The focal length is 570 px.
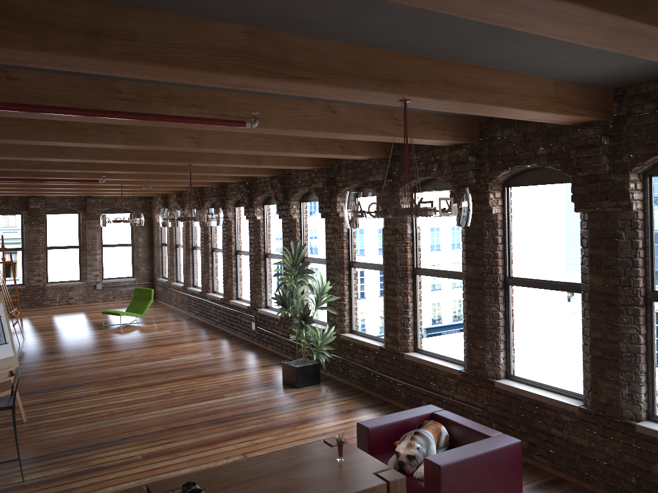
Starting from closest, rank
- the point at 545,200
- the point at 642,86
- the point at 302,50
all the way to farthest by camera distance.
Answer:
the point at 302,50 < the point at 642,86 < the point at 545,200

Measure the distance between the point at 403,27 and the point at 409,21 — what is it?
0.33 feet

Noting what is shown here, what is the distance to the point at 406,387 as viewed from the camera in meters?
7.05

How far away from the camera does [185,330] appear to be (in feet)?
40.6

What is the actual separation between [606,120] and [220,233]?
9.77 metres

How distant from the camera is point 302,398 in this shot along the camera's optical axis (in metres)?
7.56

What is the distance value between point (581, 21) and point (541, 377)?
4.18 metres

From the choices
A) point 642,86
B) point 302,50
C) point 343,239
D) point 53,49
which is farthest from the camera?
point 343,239

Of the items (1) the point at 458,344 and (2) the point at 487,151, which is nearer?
(2) the point at 487,151

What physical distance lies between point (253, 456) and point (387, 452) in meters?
1.56

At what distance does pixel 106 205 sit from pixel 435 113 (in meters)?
13.6

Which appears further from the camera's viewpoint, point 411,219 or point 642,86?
point 642,86

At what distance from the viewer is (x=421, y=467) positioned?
174 inches

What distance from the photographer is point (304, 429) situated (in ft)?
21.1

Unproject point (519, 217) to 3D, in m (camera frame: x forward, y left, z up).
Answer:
(5.75, -1.93, 0.03)

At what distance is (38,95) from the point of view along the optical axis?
377cm

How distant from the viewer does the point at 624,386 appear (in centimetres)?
465

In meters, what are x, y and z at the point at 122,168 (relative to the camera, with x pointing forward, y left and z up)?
(8.26, 3.00, 0.75)

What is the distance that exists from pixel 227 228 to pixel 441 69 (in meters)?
9.06

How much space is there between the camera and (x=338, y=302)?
8.40 metres

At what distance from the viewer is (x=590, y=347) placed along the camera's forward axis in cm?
490

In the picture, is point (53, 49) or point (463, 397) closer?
point (53, 49)

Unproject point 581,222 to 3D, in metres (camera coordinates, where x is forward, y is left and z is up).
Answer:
(5.01, -2.22, -0.02)
